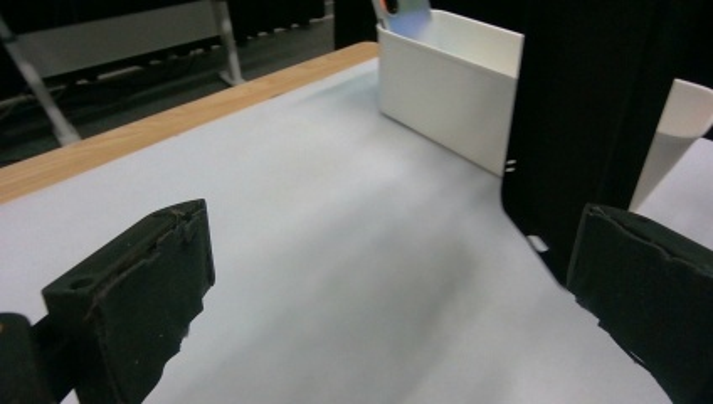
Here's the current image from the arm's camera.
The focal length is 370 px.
From where the picture was taken, the point at <332, 19> is about 101 inches away.
From where the picture was taken, the point at <433, 192> is about 13 inches away.
From where the picture was taken, the point at <409, 26> is about 16 inches away.
From where the picture was taken, the point at <353, 379> is about 8 inches away.
From where the picture was taken, the point at <296, 243> is about 11 inches away.
From where the picture was taken, the point at <258, 27> is about 88 inches away.
The camera's distance to the point at <401, 123> comes out to 16 inches.
